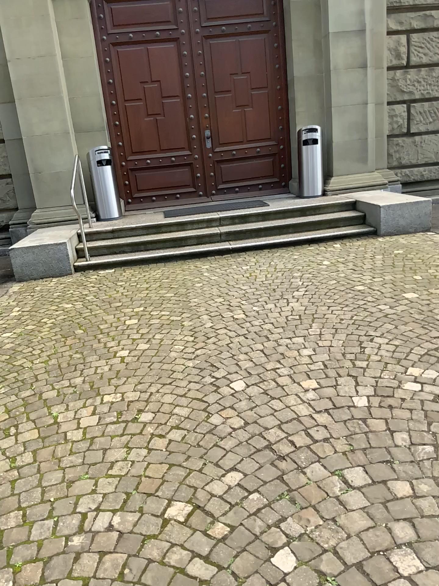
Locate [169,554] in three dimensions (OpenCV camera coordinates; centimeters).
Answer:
(-18, 95, 173)

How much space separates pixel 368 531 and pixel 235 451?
71cm

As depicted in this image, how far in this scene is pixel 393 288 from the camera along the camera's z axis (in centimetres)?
413

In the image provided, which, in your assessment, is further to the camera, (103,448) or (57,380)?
(57,380)

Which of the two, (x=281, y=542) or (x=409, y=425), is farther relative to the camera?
(x=409, y=425)

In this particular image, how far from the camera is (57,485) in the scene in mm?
2162

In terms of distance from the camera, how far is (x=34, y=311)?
15.3 feet

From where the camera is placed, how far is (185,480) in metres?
2.10

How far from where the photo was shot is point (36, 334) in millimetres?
4047

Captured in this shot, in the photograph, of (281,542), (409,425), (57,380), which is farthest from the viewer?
(57,380)

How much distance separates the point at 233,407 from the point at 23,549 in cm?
119

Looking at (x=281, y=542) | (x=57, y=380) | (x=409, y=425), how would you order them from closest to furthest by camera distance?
(x=281, y=542)
(x=409, y=425)
(x=57, y=380)

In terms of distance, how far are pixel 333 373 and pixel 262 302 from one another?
1.42 meters

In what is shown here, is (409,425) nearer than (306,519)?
No

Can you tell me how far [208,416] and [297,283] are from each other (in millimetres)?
2282

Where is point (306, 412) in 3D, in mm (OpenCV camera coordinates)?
(454, 647, 2514)

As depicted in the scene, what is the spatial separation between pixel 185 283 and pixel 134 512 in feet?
10.4

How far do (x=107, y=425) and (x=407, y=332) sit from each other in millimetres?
2036

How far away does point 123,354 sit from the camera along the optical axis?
3.44 meters

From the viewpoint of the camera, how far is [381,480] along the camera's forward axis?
1.97 metres

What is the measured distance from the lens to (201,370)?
10.2ft

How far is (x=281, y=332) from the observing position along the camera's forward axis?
11.7 ft

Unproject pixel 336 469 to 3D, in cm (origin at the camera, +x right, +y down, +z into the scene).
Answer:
(50, 77, 207)
